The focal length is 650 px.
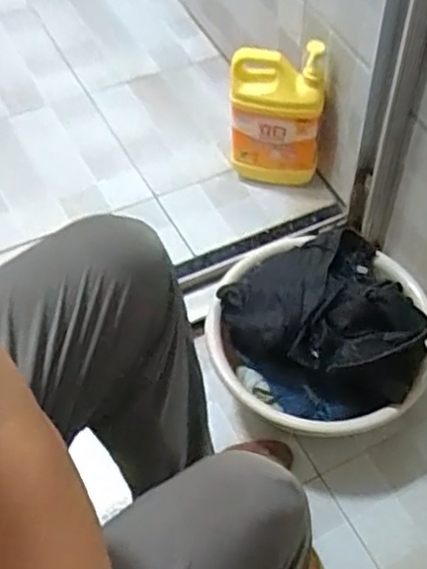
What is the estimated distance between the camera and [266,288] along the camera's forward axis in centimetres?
89.3

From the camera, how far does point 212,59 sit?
4.630 feet

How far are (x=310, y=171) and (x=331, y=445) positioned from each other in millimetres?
496

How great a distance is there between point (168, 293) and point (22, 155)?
30.38 inches

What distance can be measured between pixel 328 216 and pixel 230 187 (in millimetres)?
194

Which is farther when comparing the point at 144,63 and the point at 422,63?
the point at 144,63

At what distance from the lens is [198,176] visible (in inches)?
47.74

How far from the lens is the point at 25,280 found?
61.0 centimetres

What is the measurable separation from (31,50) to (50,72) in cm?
7.0

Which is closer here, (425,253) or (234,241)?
(425,253)

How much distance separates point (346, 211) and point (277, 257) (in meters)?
0.21

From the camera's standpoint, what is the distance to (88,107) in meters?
1.37

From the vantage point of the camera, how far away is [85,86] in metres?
1.41

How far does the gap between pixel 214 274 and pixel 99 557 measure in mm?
735

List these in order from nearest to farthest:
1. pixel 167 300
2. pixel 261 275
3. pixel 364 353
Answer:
1. pixel 167 300
2. pixel 364 353
3. pixel 261 275

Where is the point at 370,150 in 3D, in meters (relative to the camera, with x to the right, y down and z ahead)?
(0.253, -0.212, 1.067)

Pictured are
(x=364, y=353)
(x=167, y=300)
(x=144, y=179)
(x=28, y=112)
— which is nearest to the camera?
(x=167, y=300)

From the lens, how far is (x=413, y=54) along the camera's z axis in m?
0.82

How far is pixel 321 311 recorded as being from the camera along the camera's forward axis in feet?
2.76

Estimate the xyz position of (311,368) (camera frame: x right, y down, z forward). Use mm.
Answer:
(127, 108, 829)

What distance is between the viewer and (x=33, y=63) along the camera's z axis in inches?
56.49

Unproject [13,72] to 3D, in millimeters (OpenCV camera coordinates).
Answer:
(-381, -402, 1424)
